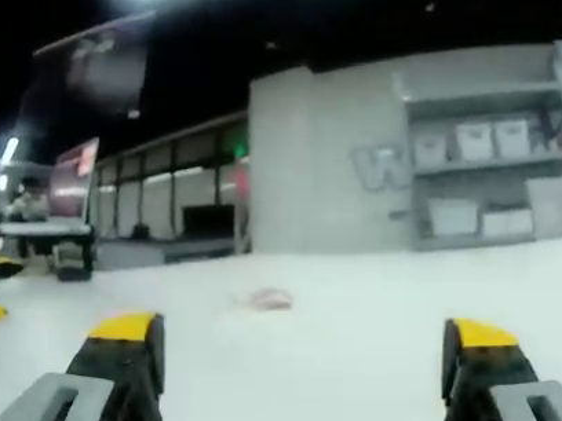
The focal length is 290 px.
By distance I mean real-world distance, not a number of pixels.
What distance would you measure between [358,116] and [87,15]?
3.077m

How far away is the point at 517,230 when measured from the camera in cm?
167.4

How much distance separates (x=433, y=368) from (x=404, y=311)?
18.2 centimetres

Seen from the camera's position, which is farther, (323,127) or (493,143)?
(323,127)

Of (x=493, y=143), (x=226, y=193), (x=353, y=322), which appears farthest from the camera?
(x=226, y=193)

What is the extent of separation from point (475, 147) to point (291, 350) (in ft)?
7.101

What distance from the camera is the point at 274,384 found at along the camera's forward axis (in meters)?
0.223

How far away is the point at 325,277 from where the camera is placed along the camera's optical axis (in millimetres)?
715

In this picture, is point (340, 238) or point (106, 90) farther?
point (340, 238)

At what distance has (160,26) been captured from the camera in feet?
8.561

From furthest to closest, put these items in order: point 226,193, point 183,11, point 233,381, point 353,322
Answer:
point 226,193 → point 183,11 → point 353,322 → point 233,381

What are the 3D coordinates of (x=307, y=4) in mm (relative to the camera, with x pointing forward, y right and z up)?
(2512, 260, 2162)

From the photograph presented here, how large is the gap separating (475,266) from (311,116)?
280.3cm

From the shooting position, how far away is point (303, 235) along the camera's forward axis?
121.01 inches

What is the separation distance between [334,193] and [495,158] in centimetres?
162.5

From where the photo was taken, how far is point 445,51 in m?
2.475

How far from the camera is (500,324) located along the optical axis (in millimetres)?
255

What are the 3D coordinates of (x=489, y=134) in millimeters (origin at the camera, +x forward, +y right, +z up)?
(1741, 1574, 550)

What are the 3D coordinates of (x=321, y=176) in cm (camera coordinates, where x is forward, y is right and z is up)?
(302.6, 42.6, 35.2)

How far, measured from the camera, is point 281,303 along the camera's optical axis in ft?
1.558

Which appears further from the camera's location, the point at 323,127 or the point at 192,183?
the point at 192,183

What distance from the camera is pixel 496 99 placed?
5.959ft

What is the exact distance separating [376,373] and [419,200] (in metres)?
2.432
